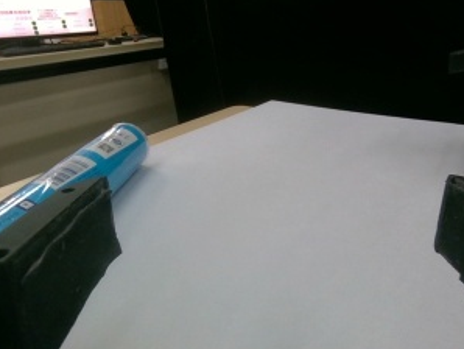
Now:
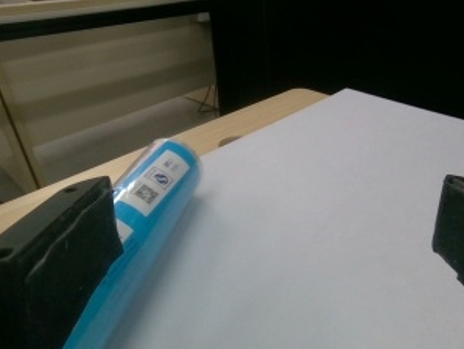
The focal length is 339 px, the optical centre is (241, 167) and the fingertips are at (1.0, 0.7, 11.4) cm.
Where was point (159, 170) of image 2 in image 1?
[115, 137]
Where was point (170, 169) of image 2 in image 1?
[123, 137]
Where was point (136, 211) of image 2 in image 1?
[97, 155]
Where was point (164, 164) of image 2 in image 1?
[119, 134]
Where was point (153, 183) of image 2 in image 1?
[111, 143]
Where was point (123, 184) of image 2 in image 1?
[88, 146]
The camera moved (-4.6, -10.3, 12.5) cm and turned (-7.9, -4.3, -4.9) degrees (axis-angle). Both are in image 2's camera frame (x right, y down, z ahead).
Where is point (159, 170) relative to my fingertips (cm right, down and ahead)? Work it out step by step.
In image 1: (115, 137)
Lens distortion: small
Corrected for the turn = (115, 137) rotated by (7.9, 4.3, 4.9) degrees = (146, 81)
Parallax in y = 81 − 170 = -89 px
Pixels from centre = 81 − 167 = -86 px
Depth = (focal length × move down − pixels from centre × move ahead) ÷ parallax = (339 × (-10.3) − (-86) × 12.5) ÷ (-89) = (-3491.7 − (-1075)) ÷ (-89) = -2416.7 ÷ (-89) = 27.2 cm
Right of the camera = (x − centre x) × depth ÷ focal length = (159 − 241) × 27.2 ÷ 339 = -6.6 cm
Down from the camera = (y − centre y) × depth ÷ focal length = (170 − 167) × 27.2 ÷ 339 = 0.2 cm
From the fingertips = (right, down, depth) − fingertips = (-6.6, 0.2, 27.2) − (1.0, 0.7, 11.4) = (-7.6, -0.5, 15.8) cm
Between the fingers? no
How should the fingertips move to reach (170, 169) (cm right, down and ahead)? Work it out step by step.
In image 1: (123, 137)
Lens distortion: small
Corrected for the turn = (123, 137) rotated by (7.9, 4.3, 4.9) degrees = (153, 81)
Parallax in y = 81 − 169 = -88 px
Pixels from centre = 81 − 167 = -86 px
Depth = (focal length × move down − pixels from centre × move ahead) ÷ parallax = (339 × (-10.3) − (-86) × 12.5) ÷ (-88) = (-3491.7 − (-1075)) ÷ (-88) = -2416.7 ÷ (-88) = 27.5 cm
Right of the camera = (x − centre x) × depth ÷ focal length = (170 − 241) × 27.5 ÷ 339 = -5.8 cm
Down from the camera = (y − centre y) × depth ÷ focal length = (169 − 167) × 27.5 ÷ 339 = 0.2 cm
From the fingertips = (right, down, depth) − fingertips = (-5.8, 0.2, 27.5) − (1.0, 0.7, 11.4) = (-6.8, -0.5, 16.1) cm
Between the fingers? no
